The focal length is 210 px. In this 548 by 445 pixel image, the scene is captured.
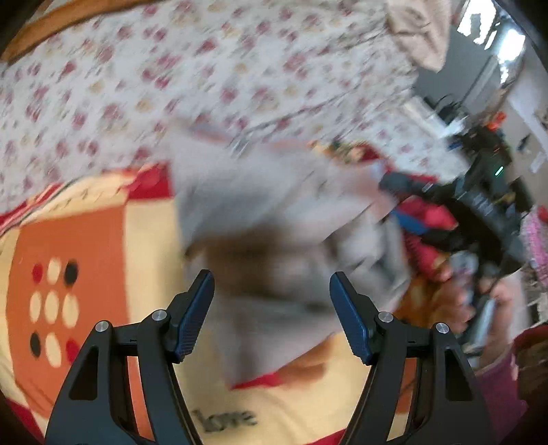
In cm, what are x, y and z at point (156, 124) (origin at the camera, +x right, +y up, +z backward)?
(-17.8, 15.5, -26.5)

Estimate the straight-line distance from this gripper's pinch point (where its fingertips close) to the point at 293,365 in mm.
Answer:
119

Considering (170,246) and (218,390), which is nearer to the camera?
(218,390)

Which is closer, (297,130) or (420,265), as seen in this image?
(420,265)

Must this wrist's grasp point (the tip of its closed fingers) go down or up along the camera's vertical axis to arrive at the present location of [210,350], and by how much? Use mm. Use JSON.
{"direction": "down", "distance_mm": 85}

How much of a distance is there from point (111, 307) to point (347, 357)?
0.263m

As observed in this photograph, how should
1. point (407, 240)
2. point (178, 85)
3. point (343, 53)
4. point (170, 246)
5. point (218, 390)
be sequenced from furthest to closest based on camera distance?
point (343, 53)
point (407, 240)
point (178, 85)
point (170, 246)
point (218, 390)

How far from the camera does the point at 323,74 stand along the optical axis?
348mm

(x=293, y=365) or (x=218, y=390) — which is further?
(x=293, y=365)

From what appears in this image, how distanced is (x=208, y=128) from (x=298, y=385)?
0.371 metres

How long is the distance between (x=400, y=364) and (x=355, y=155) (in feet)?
1.385

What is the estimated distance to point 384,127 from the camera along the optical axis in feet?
1.361

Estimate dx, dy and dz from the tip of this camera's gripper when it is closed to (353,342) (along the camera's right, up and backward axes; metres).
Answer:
(0.034, -0.014, 0.058)

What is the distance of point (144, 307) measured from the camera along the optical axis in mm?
179

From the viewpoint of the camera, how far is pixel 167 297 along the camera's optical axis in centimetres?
19.2

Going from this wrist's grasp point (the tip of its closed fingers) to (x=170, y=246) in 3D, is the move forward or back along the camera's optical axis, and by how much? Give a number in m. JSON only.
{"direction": "forward", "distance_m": 0.098}

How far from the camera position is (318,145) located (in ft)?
1.298

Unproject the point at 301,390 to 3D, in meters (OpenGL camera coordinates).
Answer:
(0.030, -0.166, -0.163)

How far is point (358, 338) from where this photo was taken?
69 mm

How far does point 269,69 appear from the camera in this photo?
1.008ft

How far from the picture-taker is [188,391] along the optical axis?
0.140 metres

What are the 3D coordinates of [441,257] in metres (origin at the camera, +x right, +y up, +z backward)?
(0.285, -0.056, -0.266)

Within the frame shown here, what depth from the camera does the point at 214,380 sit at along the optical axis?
0.153m

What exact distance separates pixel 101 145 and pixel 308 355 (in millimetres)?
405

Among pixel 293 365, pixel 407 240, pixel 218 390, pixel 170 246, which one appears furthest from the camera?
pixel 407 240

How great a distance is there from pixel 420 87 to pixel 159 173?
83.5 centimetres

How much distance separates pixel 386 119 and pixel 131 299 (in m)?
0.609
